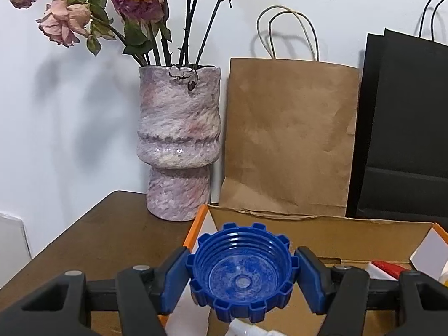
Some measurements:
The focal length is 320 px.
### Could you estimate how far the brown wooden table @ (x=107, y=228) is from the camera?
0.446 m

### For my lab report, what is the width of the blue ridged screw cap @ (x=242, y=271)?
0.048 m

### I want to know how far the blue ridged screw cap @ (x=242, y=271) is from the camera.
0.143 m

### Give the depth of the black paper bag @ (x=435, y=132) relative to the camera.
0.391 m

